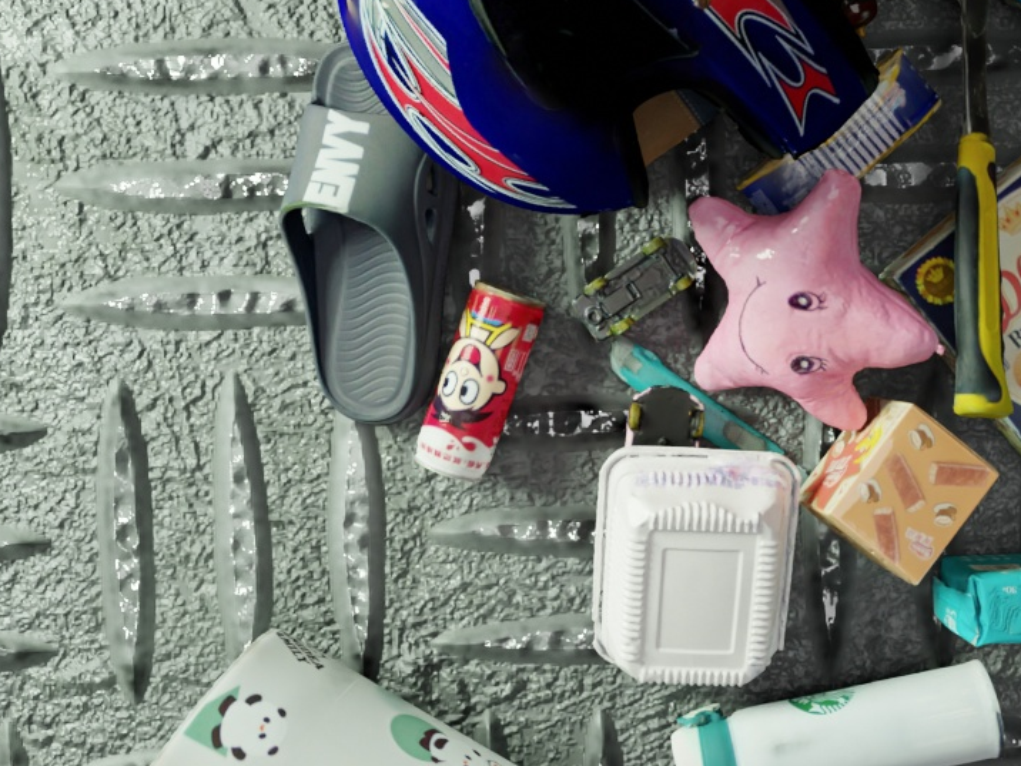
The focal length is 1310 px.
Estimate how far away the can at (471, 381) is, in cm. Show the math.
Endpoints: (512, 293), (445, 476)
Real size ≈ 13.6 cm
Size in pixels = √((512 − 445)² + (476 − 293)²) = 195 px
Depth = focal length × real size / size in pixels = 1310 × 13.6 / 195 = 91.4 cm
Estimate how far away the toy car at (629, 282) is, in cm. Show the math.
Endpoints: (582, 323), (691, 250)
Real size ≈ 9.2 cm
Size in pixels = √((691 − 582)² + (323 − 250)²) = 131 px
Depth = focal length × real size / size in pixels = 1310 × 9.2 / 131 = 92.0 cm
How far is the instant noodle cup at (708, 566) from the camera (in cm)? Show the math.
Endpoints: (696, 447), (696, 685)
Real size ≈ 16.1 cm
Size in pixels = 685 − 447 = 238 px
Depth = focal length × real size / size in pixels = 1310 × 16.1 / 238 = 88.6 cm
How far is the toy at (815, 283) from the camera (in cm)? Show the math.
Endpoints: (837, 169), (838, 430)
Real size ≈ 17.1 cm
Size in pixels = √((838 − 837)² + (430 − 169)²) = 261 px
Depth = focal length × real size / size in pixels = 1310 × 17.1 / 261 = 85.8 cm
